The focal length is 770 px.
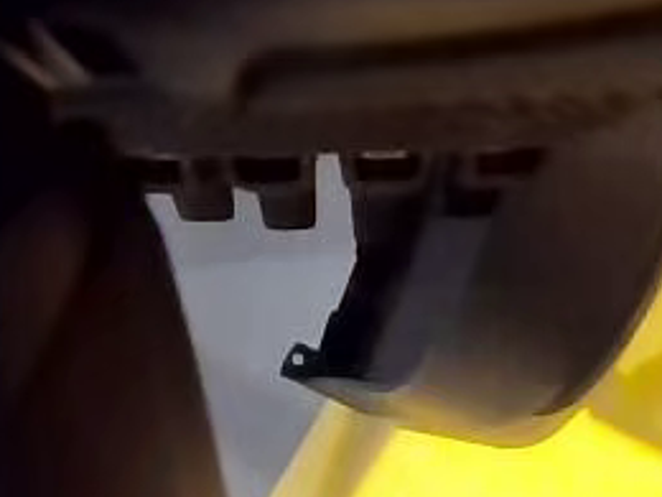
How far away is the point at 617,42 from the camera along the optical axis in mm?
66

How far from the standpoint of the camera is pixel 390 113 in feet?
0.237

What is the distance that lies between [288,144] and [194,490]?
35 millimetres

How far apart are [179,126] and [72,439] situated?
30 mm

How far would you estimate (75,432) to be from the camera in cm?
5.5

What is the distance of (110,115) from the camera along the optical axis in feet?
0.218

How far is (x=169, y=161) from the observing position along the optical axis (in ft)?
0.349

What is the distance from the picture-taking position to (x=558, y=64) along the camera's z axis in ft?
0.222

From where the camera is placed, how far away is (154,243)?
0.221 feet

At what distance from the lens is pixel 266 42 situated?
0.201ft

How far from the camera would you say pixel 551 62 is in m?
0.067

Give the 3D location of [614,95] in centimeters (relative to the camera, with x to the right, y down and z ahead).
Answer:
(2.6, -1.4, 7.4)

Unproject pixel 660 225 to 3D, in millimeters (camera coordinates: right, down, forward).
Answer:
(59, -4, 147)

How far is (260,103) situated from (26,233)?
2.4cm

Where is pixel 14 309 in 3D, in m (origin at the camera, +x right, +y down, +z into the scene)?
(-0.021, 0.004, 0.050)

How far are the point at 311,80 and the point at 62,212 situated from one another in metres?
0.024
